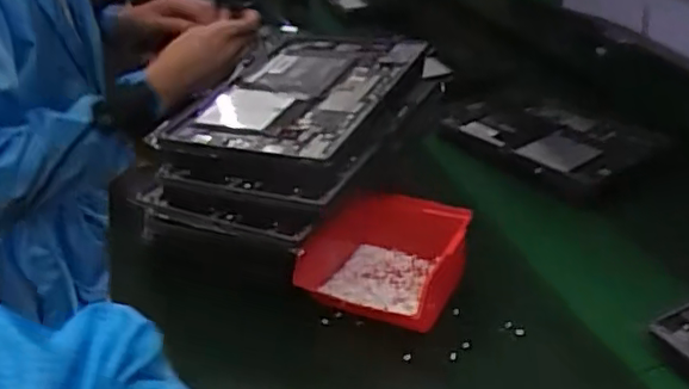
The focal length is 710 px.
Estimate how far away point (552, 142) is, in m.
0.906
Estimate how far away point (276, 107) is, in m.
0.693
